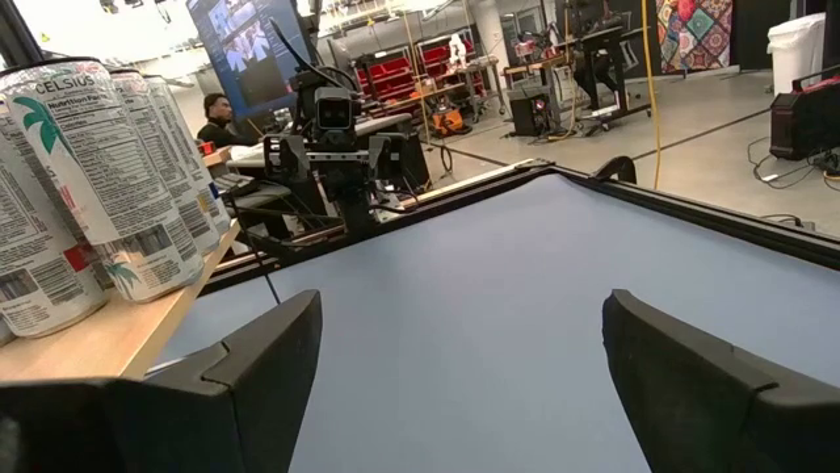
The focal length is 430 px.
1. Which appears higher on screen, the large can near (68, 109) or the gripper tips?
the large can near (68, 109)
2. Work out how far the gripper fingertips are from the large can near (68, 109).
approximately 275 mm
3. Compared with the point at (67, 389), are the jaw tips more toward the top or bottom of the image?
top
